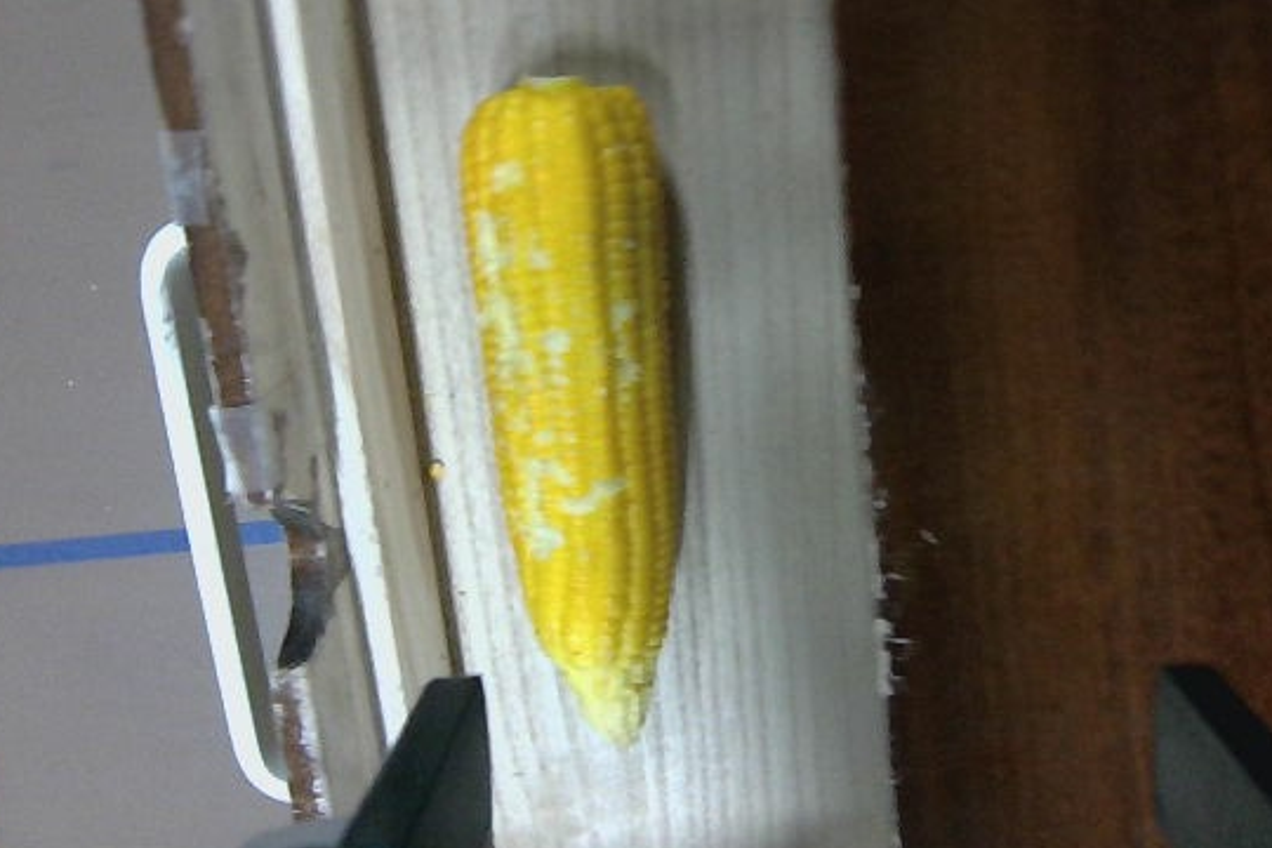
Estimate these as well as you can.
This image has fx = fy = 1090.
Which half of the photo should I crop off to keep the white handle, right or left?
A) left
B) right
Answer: B
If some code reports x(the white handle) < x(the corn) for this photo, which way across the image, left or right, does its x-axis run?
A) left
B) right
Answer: B
